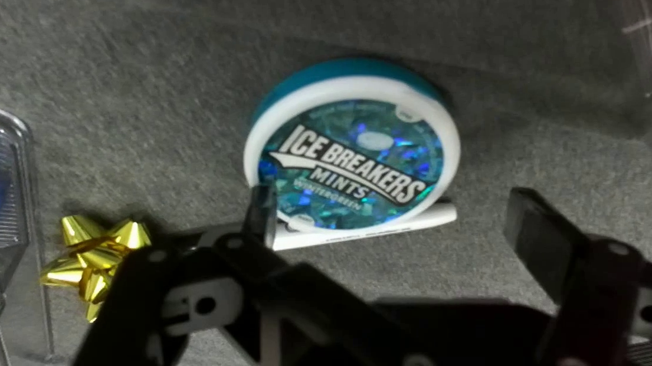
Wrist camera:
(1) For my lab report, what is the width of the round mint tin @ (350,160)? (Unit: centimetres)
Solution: 7.6 cm.
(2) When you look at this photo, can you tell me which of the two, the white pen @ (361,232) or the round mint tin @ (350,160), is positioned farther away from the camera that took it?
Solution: The white pen.
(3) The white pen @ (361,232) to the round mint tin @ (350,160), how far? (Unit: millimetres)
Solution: 45 mm.
